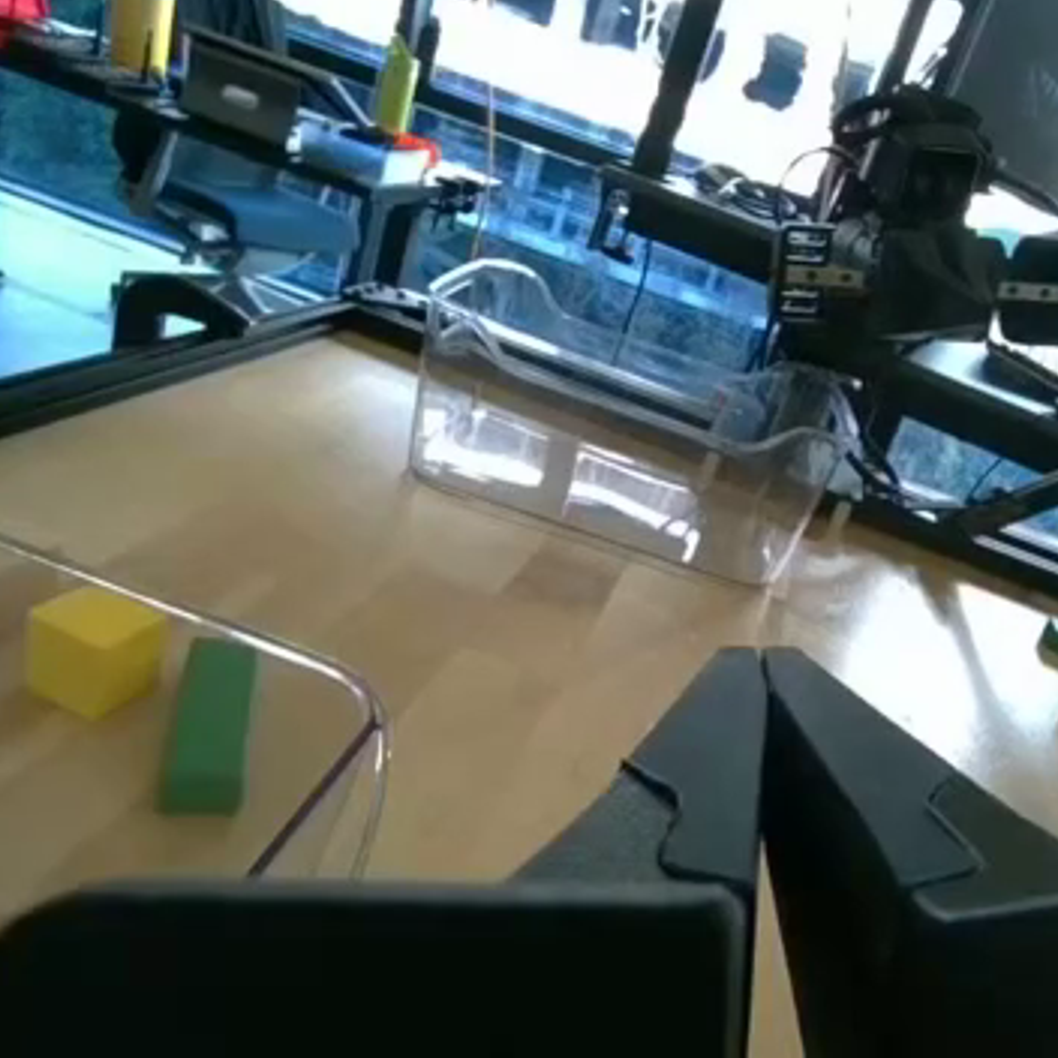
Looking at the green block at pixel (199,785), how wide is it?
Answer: 1 in
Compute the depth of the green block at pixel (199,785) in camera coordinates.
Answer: 12 in
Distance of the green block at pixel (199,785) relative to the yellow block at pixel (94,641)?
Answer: 3 in
